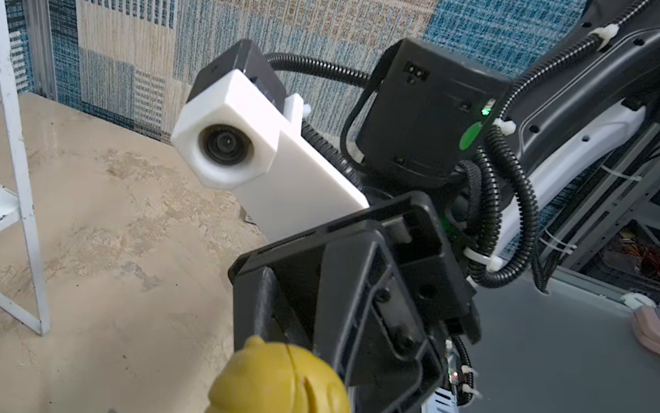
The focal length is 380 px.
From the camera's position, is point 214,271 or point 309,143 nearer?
point 309,143

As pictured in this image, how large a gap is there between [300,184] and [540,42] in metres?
0.568

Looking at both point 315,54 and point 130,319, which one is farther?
point 315,54

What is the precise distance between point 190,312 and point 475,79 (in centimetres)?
37.4

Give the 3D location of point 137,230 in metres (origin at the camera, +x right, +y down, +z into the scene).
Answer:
(-0.278, 0.031, 0.506)

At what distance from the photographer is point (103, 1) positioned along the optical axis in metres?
0.646

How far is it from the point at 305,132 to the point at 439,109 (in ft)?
0.242

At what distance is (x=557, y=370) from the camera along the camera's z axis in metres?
0.598

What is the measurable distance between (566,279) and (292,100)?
76.1 cm

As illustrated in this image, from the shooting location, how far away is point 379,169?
0.760 feet

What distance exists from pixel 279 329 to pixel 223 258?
0.386m

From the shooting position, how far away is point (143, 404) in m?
0.337

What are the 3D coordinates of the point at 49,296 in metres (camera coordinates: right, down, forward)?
(-0.321, 0.097, 0.375)

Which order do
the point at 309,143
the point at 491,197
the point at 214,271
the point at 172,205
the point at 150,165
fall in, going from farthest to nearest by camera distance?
1. the point at 150,165
2. the point at 172,205
3. the point at 214,271
4. the point at 491,197
5. the point at 309,143

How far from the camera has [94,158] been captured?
1.934 feet

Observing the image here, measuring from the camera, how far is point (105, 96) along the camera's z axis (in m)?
0.736

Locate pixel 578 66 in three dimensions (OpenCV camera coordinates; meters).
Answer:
(0.174, -0.095, 0.345)

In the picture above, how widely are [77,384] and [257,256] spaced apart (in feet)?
0.936

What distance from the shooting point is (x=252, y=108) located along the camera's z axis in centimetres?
13.8

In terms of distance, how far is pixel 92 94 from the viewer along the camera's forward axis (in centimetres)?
73.8

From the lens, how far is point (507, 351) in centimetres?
59.2

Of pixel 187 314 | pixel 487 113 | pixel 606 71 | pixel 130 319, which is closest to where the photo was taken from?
pixel 487 113

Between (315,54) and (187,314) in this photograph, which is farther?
(315,54)
